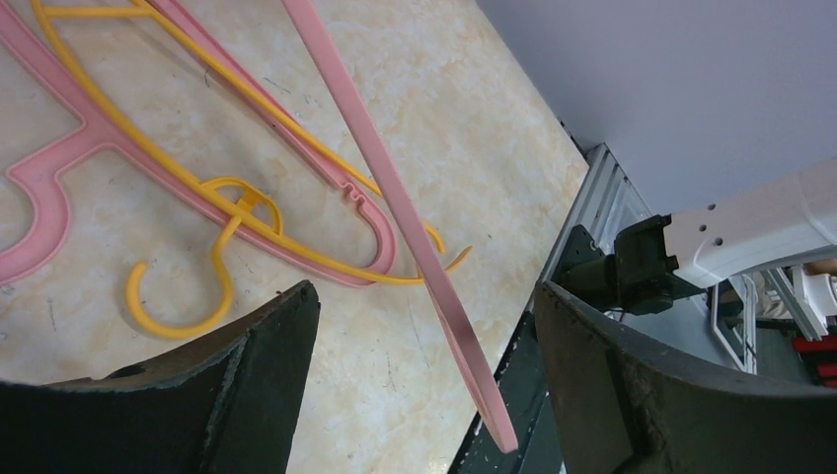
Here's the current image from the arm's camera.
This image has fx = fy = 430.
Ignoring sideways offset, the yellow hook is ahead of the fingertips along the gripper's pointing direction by 3.9 cm.
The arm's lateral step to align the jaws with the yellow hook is 15.5 cm left.
